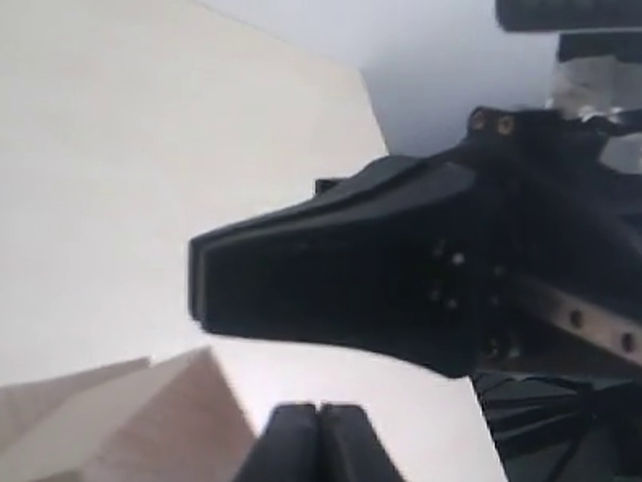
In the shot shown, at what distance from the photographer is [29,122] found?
0.466 meters

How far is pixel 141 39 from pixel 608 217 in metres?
0.466

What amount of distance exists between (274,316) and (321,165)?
1.851 feet

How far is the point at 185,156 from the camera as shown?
579 millimetres

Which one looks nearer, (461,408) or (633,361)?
(633,361)

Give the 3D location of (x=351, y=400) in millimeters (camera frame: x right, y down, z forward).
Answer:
(25, 128, 639)

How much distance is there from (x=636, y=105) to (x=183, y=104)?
0.431 m

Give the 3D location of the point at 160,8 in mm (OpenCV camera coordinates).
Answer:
(-126, -183, 630)

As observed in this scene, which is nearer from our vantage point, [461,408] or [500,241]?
[500,241]

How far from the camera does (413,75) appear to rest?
3.208ft

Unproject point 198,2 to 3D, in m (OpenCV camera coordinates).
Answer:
(-0.103, -0.200, 0.672)

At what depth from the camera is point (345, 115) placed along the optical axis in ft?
2.791

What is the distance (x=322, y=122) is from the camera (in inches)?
31.29

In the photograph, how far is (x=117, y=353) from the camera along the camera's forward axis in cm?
45.2

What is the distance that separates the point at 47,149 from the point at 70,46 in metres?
0.091

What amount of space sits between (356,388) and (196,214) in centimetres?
20.4

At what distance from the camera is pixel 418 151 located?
4.203ft

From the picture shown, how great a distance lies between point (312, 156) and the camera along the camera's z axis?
0.750 m

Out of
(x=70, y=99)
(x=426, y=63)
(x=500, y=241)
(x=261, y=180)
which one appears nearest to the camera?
(x=500, y=241)

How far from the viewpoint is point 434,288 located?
8.33 inches

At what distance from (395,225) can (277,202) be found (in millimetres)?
464

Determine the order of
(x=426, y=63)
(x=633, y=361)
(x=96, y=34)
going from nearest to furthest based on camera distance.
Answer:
(x=633, y=361), (x=96, y=34), (x=426, y=63)

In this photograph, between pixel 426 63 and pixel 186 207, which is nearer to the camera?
pixel 186 207
